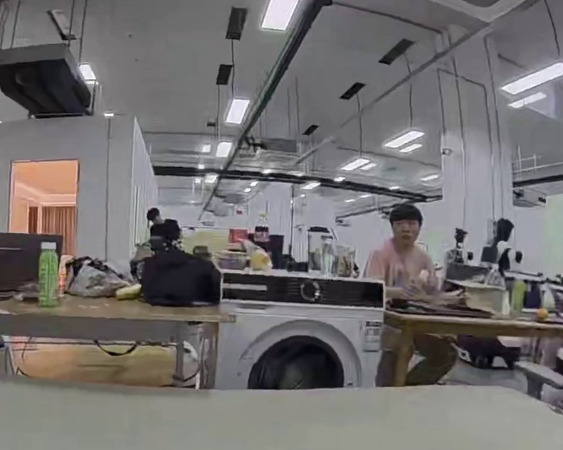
Along the camera's viewing axis, point (401, 361) is 1.45 m out.
The camera is separated from point (139, 222) by 6.45 m.
The z-distance from the camera to point (149, 84) is 7.74 m.
Along the camera's viewing axis, point (220, 13) is 6.53 m out.
In this image, the depth of point (429, 298) is roughly 1.62 m.
Measured from the camera, point (165, 444) is 0.57 m away.
The distance from the camera to point (72, 22) comes out to 5.90 m.
